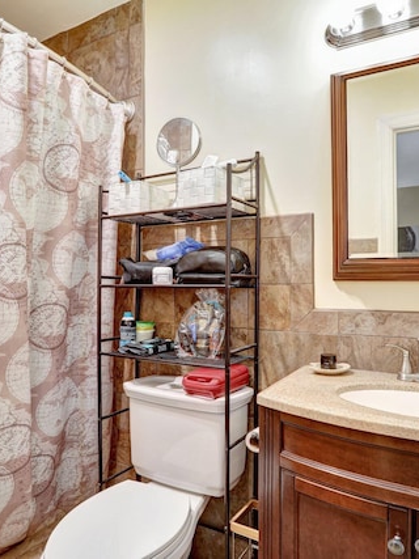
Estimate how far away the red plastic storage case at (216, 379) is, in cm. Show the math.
Endpoints: (182, 385), (250, 379)
True size ≈ 24.6 cm
Size in pixels = √((250 − 182)² + (385 − 379)²) = 68 px
Focal length ≈ 390 px
Depth = focal length × true size / size in pixels = 390 × 24.6 / 68 = 141.1 cm
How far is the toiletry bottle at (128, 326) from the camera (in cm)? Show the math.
Endpoints: (127, 310), (127, 345)
True size ≈ 14.4 cm
Size in pixels = 345 − 310 = 35 px
Depth = focal length × true size / size in pixels = 390 × 14.4 / 35 = 160.5 cm
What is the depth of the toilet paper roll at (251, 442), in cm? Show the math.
Endpoints: (255, 427), (255, 454)
True size ≈ 9.3 cm
Size in pixels = 454 − 427 = 27 px
Depth = focal length × true size / size in pixels = 390 × 9.3 / 27 = 134.3 cm
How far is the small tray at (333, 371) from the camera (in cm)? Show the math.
Endpoints: (310, 368), (351, 368)
True size ≈ 13.6 cm
Size in pixels = 351 − 310 = 41 px
Depth = focal length × true size / size in pixels = 390 × 13.6 / 41 = 129.4 cm
